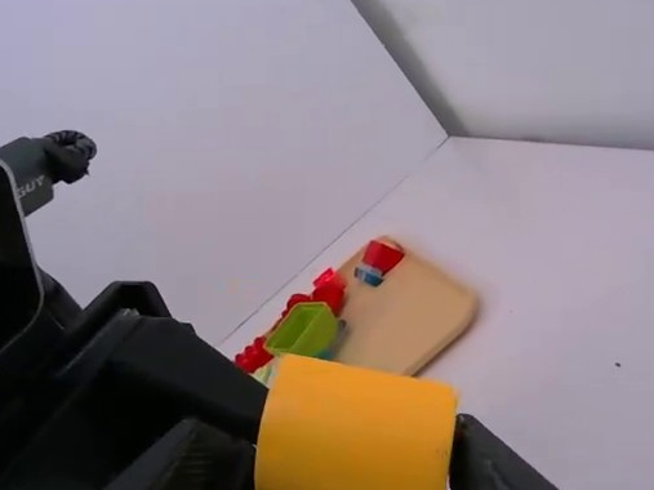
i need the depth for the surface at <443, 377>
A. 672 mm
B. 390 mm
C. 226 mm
B.
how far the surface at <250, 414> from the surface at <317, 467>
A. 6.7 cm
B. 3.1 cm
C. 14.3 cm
B.
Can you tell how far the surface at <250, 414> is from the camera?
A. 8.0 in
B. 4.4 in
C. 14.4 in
B.
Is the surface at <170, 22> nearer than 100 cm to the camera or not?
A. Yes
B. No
A.
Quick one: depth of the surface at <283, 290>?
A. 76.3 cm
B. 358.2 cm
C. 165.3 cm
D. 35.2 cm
A.
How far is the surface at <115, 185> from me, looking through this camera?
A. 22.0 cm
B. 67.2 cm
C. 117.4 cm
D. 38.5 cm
B.
